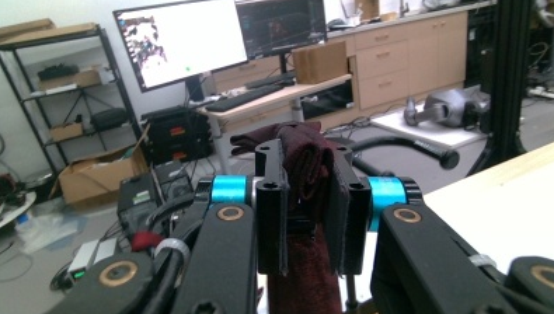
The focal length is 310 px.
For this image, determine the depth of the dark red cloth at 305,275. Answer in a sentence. It's 0.11 m away.
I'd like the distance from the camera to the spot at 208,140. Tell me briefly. Around 2.74 m.
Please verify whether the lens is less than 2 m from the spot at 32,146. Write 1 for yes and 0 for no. 0
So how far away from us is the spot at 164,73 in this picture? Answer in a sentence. Its depth is about 1.45 m.
